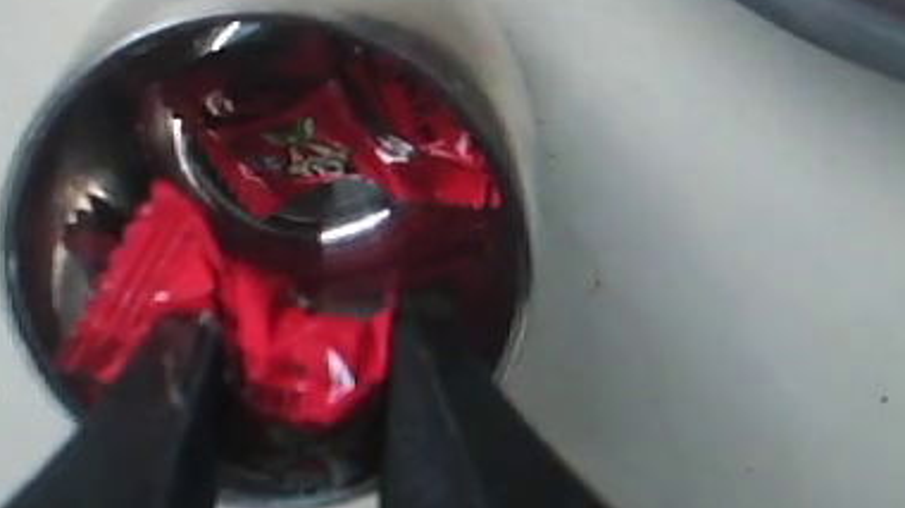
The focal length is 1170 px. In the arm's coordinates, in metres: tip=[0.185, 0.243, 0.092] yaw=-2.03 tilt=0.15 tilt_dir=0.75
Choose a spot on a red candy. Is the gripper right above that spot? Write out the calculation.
Red candy: pixel (313, 347)
Spot straight below the gripper: (307, 398)
Offset right in the image ≈ 0.000 m
Offset up in the image ≈ 0.008 m
Image right, in the arm's axes = (cos(yaw), sin(yaw)) = (cos(-2.03), sin(-2.03)) = (-0.443, -0.896)
Image up, in the arm's axes = (-sin(yaw), cos(yaw)) = (0.896, -0.443)
Move = offset right × image right + offset up × image up = 0.000 × (-0.443, -0.896) + 0.008 × (0.896, -0.443) = (0.007, -0.004) m
Goal = tip + move = (0.185, 0.243) + (0.007, -0.004) = (0.192, 0.239) m
Length of the move = √(0.007² + (-0.004)²) = 0.008 m
Lined up (within 0.02 m)? 0.008 < 0.02, so yes
